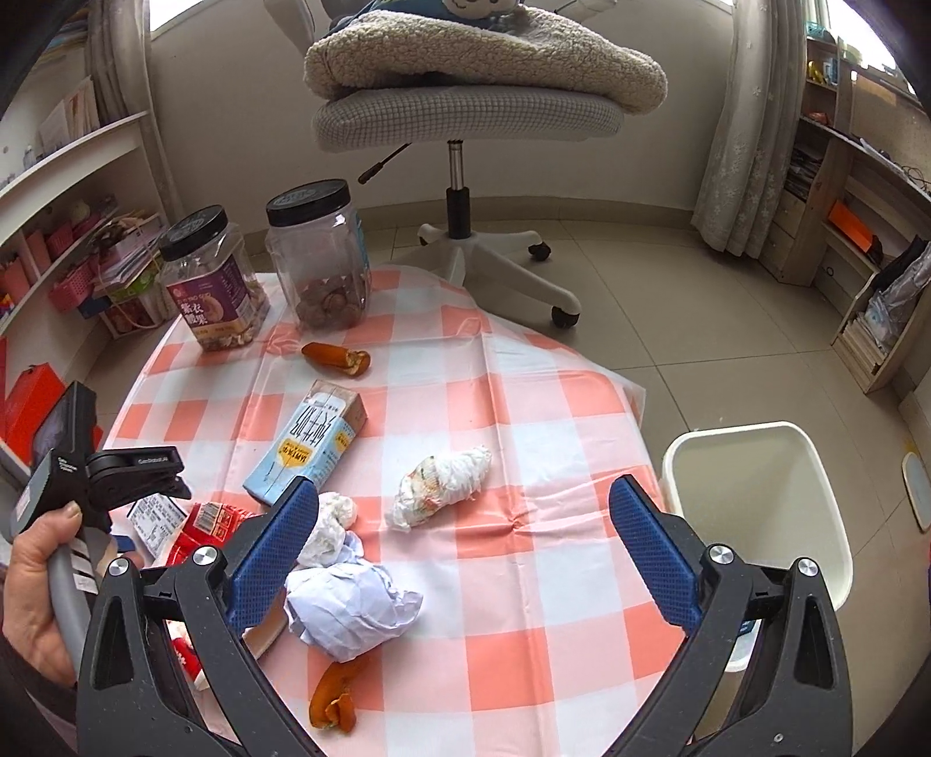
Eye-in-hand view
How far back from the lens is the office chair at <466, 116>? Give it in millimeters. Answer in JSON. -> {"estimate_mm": 348}
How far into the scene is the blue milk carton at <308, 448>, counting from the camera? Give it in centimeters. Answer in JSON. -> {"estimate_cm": 26.0}
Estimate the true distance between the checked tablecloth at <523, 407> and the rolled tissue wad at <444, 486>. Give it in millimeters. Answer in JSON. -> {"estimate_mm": 112}
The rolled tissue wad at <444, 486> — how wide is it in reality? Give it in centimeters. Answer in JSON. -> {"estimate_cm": 3.8}
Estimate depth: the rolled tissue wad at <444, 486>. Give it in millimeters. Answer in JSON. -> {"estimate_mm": 243}
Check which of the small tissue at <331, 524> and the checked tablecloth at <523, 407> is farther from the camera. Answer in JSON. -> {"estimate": "checked tablecloth"}
